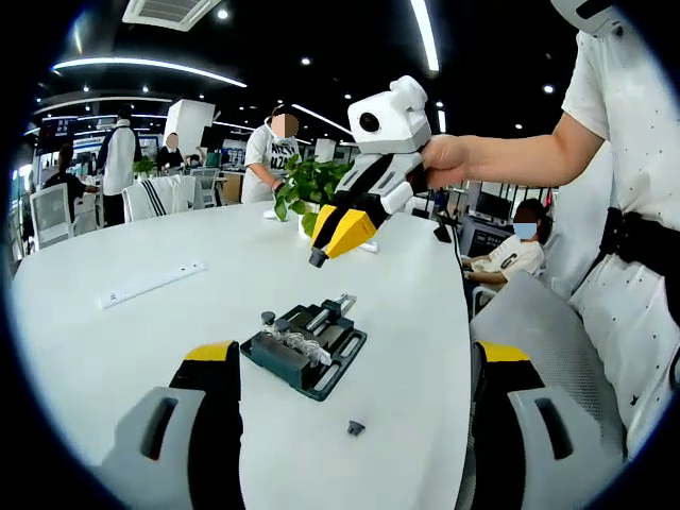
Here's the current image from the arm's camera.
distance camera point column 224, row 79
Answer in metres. 2.73 metres
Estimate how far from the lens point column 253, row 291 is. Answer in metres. 0.41 metres
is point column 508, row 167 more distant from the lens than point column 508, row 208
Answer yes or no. No
